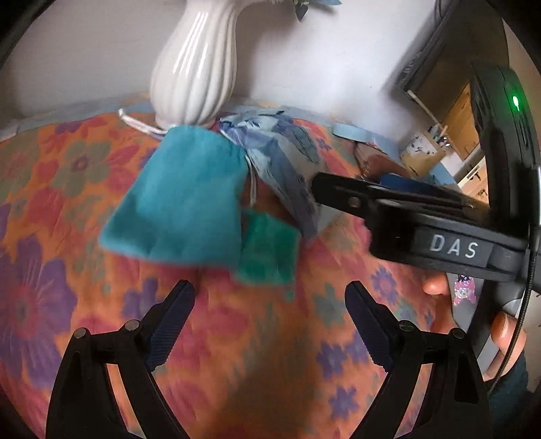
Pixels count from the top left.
Operator: Compute the depth of the spot at pixel x=157, y=208 in camera coordinates.
Robot: 13.1 centimeters.
Operator: Estimate how far from the lens the spot at pixel x=372, y=281 is.
Robot: 18.0 centimeters.
Operator: hey which is further back, the spot at pixel x=188, y=315 or the spot at pixel x=259, y=223
Robot: The spot at pixel x=259, y=223.
Operator: How far off is the spot at pixel x=217, y=237 from whoever took this picture?
Robot: 12.9 centimeters.
Operator: depth from camera for the spot at pixel x=286, y=376
Robot: 10.8 centimeters.
Operator: i need the depth for the spot at pixel x=391, y=182
Robot: 23.0 centimeters.
